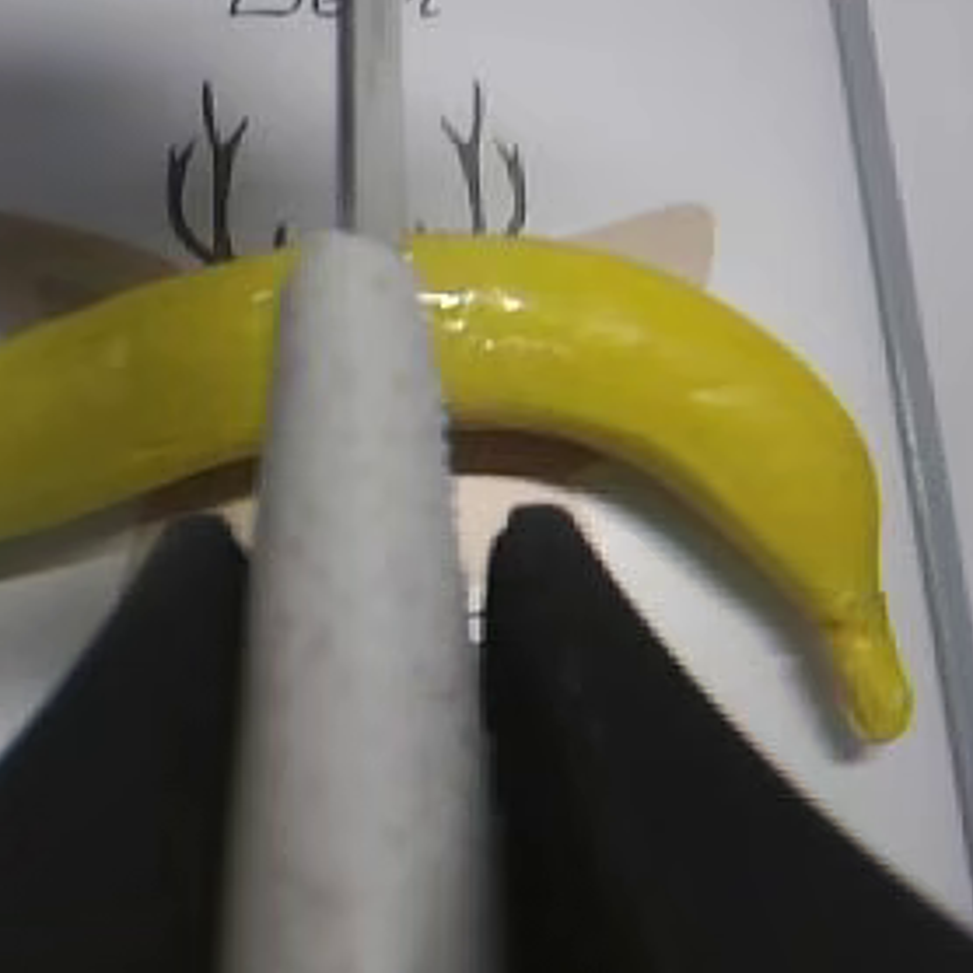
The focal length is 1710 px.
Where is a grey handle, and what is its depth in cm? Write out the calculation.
Pixel: (358, 687)
Opposite edges: (243, 719), (477, 719)
Apparent size = 477 - 243 = 234 px
Actual size ≈ 1.4 cm
Distance from the camera = focal length · actual size / apparent size = 1710 · 1.4 / 234 = 10.2 cm
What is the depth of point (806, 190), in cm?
32.7
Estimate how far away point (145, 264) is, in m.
0.313
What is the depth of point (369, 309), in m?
0.124
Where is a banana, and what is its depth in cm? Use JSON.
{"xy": [631, 348], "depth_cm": 27.8}
